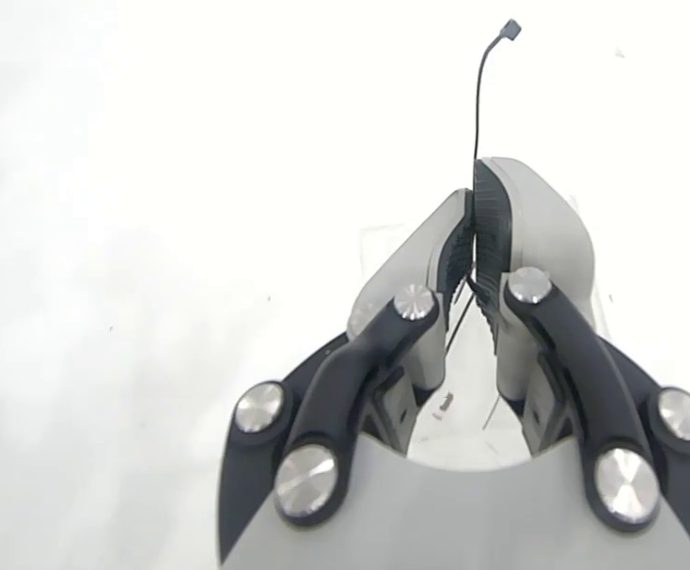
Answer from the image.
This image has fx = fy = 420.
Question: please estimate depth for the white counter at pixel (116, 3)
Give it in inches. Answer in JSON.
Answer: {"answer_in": 11.8}

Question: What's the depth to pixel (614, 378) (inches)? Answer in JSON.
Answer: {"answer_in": 2.5}

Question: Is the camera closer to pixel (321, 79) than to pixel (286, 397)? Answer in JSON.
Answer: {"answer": false}

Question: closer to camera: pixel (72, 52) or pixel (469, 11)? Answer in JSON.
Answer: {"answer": "pixel (469, 11)"}

